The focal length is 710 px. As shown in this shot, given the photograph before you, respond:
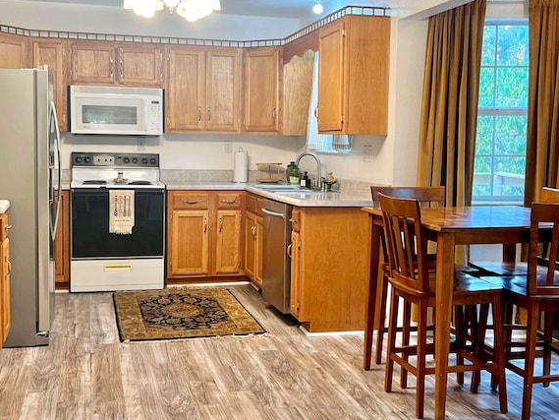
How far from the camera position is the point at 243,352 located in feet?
14.0

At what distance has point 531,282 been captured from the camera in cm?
311

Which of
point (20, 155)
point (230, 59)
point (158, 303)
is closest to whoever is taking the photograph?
point (20, 155)

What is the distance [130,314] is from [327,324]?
4.80ft

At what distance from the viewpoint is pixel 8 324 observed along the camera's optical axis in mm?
4145

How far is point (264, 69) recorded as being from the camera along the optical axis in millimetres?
6492

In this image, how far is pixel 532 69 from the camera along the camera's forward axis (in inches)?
182

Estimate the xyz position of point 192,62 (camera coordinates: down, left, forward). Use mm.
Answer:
(-1330, 789, 6388)

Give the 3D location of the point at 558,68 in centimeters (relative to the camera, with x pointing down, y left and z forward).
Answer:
(-90, -178, 449)

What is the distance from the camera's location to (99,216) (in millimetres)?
5840

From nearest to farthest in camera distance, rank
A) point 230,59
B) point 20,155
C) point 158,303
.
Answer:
point 20,155, point 158,303, point 230,59

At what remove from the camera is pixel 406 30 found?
15.3 ft

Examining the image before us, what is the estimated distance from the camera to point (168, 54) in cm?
632

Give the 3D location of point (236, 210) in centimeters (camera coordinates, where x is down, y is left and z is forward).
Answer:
(1, 38, 624)

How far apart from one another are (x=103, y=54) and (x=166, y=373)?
3.34 meters

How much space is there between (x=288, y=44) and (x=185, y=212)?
5.73 feet

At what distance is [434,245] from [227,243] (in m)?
2.05

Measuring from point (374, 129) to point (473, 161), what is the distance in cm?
68

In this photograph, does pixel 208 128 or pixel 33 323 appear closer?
pixel 33 323

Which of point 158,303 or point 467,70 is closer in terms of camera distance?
point 467,70

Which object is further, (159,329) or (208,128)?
(208,128)

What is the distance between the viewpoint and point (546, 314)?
11.0 feet

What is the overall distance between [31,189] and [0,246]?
45cm
